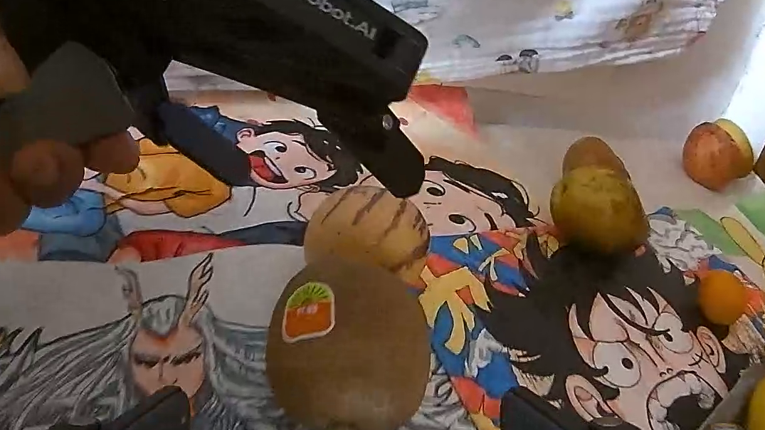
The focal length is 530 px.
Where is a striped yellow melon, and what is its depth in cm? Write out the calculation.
Position in the image: (368, 227)
Edge pixels: (311, 218), (428, 244)
Size in the image = √((428 - 311)² + (244 - 218)²) = 120 px
Actual size ≈ 4.9 cm
Distance = focal length × actual size / size in the image = 530 × 4.9 / 120 = 21.6 cm
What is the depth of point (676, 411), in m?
0.213
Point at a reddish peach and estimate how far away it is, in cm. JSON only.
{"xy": [714, 152], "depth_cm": 39.7}
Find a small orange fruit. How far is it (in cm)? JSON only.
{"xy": [724, 296], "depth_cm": 25.6}
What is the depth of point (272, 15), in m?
0.114
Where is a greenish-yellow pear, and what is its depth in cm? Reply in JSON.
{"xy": [596, 209], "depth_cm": 26.8}
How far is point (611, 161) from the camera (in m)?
0.316
